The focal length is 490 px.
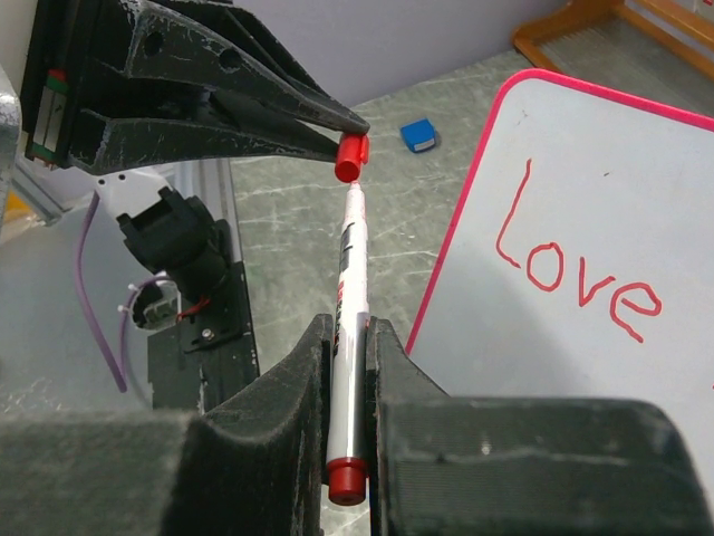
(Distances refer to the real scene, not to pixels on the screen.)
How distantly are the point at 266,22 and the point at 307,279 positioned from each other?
1.235 ft

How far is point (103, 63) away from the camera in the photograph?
14.6 centimetres

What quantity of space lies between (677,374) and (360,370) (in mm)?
231

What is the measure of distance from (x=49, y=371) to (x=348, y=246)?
57.7 centimetres

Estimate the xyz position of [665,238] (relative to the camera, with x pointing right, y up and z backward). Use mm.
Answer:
(170, 16, -258)

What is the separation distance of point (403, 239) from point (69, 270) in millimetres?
481

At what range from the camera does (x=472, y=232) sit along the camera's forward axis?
346 mm

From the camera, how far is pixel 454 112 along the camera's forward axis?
2.359 ft

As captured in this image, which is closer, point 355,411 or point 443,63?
point 355,411

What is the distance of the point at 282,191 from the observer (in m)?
0.700

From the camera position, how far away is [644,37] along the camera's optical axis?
0.718m

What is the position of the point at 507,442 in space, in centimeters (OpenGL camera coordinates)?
(1.0, -1.2, -3.2)

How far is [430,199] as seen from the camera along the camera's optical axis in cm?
62.1

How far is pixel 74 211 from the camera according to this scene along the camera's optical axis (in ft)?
2.600

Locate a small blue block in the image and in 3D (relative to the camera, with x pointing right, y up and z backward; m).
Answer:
[417,135], at (0.087, 0.187, -0.682)

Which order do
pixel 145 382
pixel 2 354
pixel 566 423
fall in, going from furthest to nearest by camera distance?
1. pixel 2 354
2. pixel 145 382
3. pixel 566 423

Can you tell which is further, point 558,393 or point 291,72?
point 558,393

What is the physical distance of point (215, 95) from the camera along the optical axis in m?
0.190

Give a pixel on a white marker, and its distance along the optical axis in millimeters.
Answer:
[349,268], 161 millimeters
